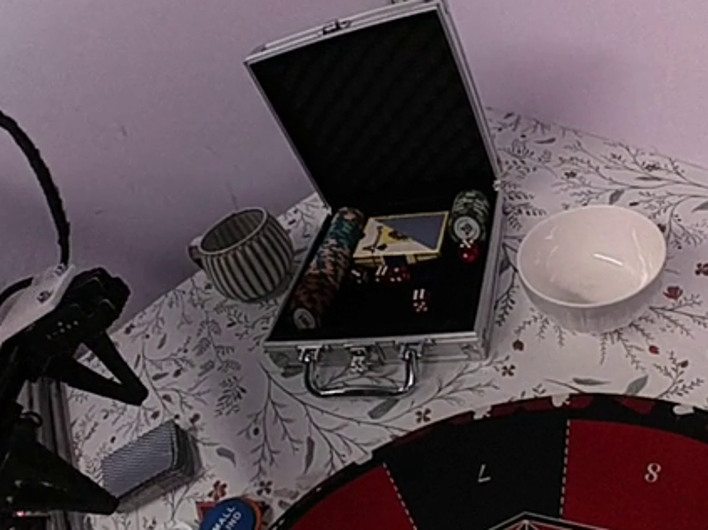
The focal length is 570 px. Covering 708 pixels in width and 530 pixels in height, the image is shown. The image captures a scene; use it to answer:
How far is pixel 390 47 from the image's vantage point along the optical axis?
19.21 inches

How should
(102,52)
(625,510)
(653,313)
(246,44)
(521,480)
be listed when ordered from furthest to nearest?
1. (246,44)
2. (102,52)
3. (653,313)
4. (521,480)
5. (625,510)

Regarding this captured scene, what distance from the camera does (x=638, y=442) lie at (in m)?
0.335

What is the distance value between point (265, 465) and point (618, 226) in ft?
1.146

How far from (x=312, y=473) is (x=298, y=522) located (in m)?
0.044

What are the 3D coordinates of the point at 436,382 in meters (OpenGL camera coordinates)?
(0.066, -0.094, -0.450)

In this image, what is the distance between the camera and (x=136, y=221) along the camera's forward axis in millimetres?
745

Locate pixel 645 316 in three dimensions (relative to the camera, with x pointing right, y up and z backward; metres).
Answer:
(0.232, -0.040, -0.413)

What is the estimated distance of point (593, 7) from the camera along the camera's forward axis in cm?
52.8

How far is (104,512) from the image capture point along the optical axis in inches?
11.42

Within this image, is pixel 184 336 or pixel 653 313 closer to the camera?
pixel 653 313

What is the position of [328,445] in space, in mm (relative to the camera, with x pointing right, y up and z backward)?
(-21, -144, -440)

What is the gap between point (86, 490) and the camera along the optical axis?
0.910ft

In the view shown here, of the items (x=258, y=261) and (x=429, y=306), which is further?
(x=258, y=261)

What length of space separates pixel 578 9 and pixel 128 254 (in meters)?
0.649

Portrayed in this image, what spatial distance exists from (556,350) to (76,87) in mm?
627

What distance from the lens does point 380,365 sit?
1.597ft

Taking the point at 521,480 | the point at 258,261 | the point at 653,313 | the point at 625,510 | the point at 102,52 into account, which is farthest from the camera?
the point at 102,52

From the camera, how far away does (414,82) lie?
51.0 cm

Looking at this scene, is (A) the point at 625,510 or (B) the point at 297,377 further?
(B) the point at 297,377

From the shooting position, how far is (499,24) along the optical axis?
2.205ft

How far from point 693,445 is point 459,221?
308mm

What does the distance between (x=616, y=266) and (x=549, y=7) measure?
338 mm
